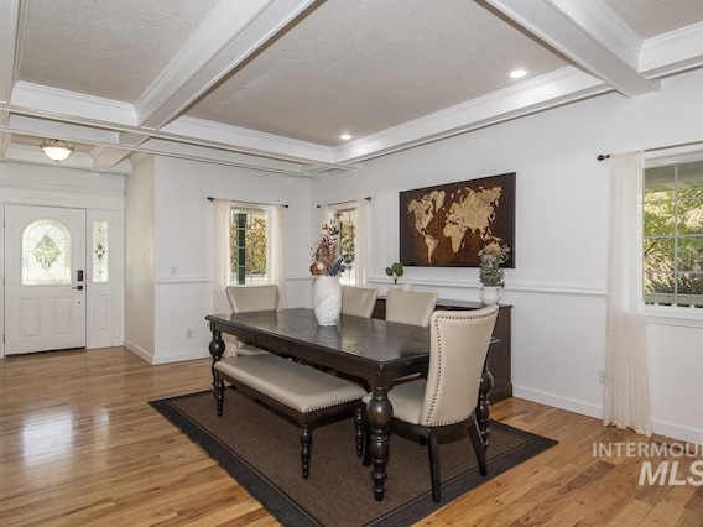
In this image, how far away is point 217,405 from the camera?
12.4 ft

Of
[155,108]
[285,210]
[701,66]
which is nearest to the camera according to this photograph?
[701,66]

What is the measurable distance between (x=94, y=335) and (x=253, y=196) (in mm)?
3019

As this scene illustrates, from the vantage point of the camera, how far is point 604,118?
11.5 feet

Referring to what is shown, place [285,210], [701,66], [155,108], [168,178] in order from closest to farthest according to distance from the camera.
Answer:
1. [701,66]
2. [155,108]
3. [168,178]
4. [285,210]

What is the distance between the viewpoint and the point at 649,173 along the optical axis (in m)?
3.39

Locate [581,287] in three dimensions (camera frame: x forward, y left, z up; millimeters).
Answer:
(3642, -1889, -198)

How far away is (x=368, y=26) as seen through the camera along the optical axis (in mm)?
2779

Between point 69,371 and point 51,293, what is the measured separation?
62.9 inches

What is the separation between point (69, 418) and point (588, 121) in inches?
190

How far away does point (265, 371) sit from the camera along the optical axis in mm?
3249

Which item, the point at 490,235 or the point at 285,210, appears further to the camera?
the point at 285,210

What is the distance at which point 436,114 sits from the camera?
4.39 metres

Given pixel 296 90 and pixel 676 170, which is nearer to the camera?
pixel 676 170

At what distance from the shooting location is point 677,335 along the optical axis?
314 centimetres

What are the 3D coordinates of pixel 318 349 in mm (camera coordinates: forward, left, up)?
(2694, 193, -512)

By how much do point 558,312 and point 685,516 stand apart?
71.4 inches

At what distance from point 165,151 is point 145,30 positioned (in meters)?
2.52

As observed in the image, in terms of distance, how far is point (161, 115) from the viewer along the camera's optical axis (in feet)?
12.9

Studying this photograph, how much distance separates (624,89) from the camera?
10.4ft

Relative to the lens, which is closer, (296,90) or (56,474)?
(56,474)

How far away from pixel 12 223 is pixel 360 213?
14.9 feet

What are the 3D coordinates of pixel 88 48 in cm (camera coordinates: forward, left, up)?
(310, 176, 144)
